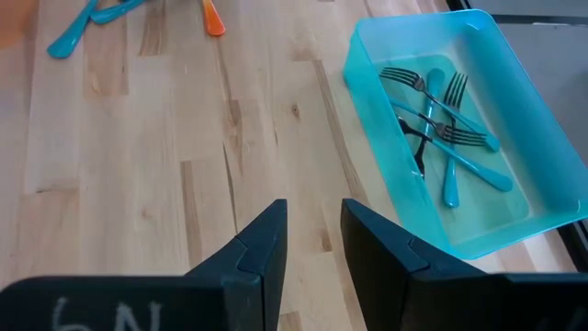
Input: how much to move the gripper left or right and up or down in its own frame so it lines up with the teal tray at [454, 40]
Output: 20.5 centimetres right, 7.0 centimetres up.
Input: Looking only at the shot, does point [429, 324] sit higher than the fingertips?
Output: No.
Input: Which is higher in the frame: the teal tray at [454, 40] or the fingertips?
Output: The teal tray at [454, 40].
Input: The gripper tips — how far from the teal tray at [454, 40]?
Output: 39.5 centimetres.
